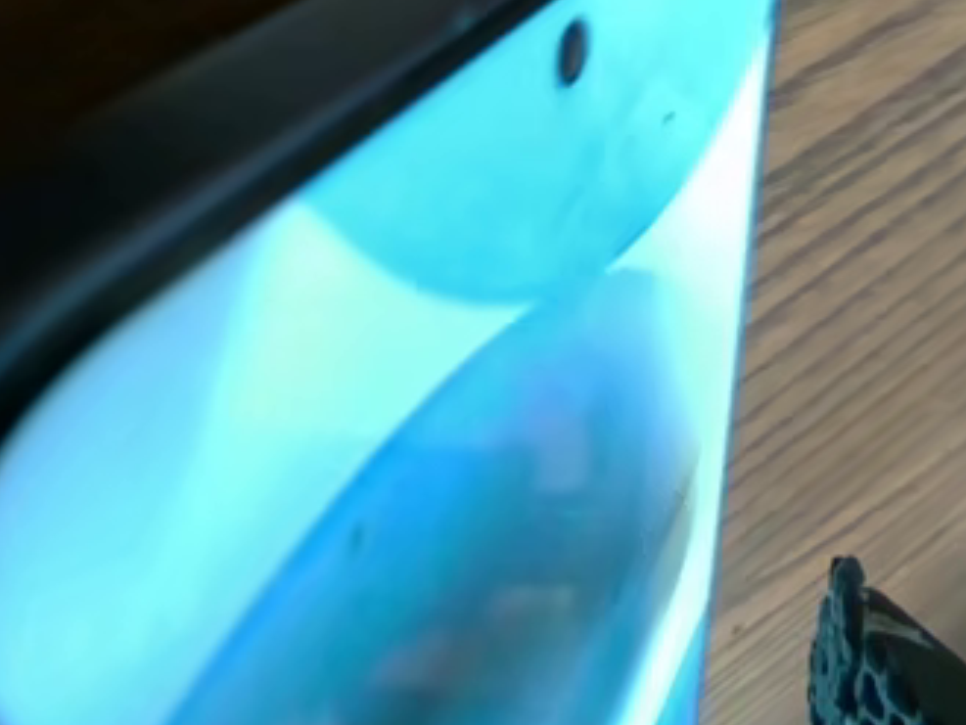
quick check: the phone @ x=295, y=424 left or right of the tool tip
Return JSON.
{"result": "left"}

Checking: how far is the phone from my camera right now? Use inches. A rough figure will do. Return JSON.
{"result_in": 2}

